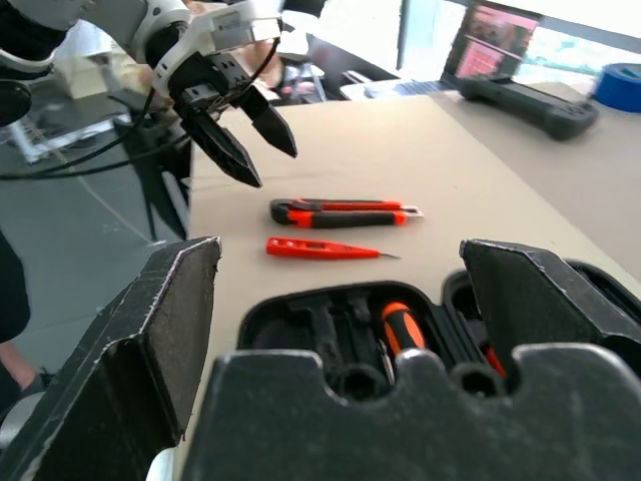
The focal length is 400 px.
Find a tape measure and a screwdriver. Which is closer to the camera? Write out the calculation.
Tape measure: at (617, 90), depth: about 60.5 cm
Screwdriver: at (402, 328), depth: about 26.9 cm
Compare the depths: 26.9 < 60.5
Closer to the camera: screwdriver
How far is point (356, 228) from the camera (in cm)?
39.8
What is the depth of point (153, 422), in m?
0.065
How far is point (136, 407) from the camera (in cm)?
6.1
